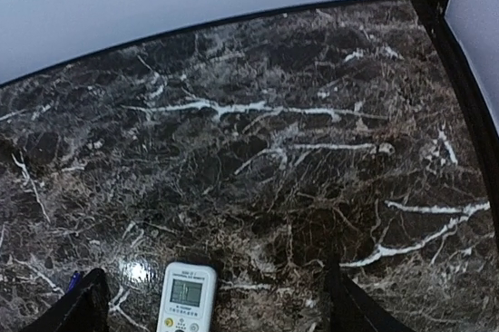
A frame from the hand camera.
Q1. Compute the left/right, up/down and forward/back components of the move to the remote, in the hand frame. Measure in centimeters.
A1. left 2.4, down 16.6, forward 8.9

